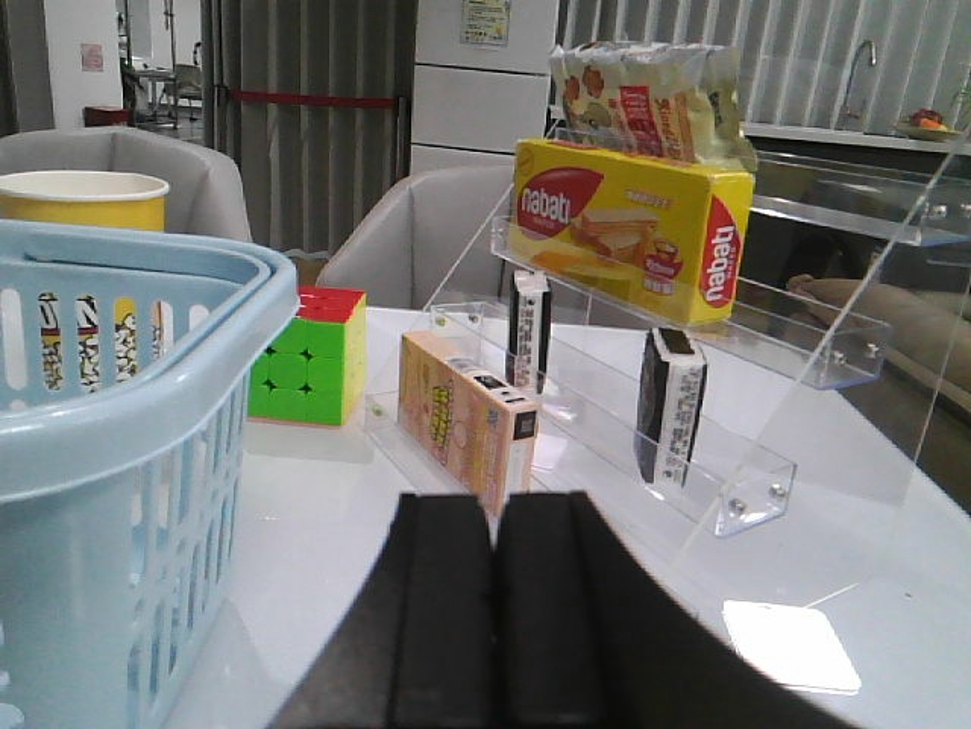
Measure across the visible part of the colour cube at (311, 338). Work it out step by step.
True size ≈ 11.5 cm
Edges: (304, 420), (316, 287)
Size in the image = √((316 − 304)² + (420 − 287)²) = 134 px
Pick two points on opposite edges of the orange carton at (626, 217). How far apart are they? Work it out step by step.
True size ≈ 9.1 cm
Edges: (614, 295), (637, 155)
Size in the image = √((637 − 614)² + (295 − 155)²) = 142 px
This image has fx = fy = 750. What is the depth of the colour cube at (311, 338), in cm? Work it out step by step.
Distance from the camera = focal length × true size ÷ size in the image = 750 × 11.5 ÷ 134 = 64.4 cm
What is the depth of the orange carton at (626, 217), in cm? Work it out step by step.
Distance from the camera = focal length × true size ÷ size in the image = 750 × 9.1 ÷ 142 = 48.1 cm
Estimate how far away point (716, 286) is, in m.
0.451
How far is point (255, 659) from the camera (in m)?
0.370
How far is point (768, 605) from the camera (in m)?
0.444
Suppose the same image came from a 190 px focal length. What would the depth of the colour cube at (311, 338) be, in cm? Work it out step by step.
Distance from the camera = focal length × true size ÷ size in the image = 190 × 11.5 ÷ 134 = 16.3 cm
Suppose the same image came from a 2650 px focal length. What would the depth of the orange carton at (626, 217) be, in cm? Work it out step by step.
Distance from the camera = focal length × true size ÷ size in the image = 2650 × 9.1 ÷ 142 = 169.8 cm
